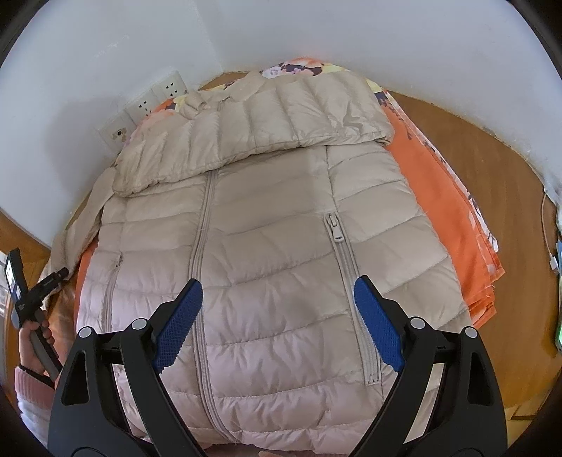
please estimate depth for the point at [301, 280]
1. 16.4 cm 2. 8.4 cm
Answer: 1.
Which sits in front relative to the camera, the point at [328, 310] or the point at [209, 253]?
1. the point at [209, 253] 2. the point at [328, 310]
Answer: 2.
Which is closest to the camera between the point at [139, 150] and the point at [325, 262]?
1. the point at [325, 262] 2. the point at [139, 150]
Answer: 1.
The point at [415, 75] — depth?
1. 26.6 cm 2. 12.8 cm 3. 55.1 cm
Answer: 1.
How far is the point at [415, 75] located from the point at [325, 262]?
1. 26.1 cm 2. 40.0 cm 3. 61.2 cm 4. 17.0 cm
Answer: 2.
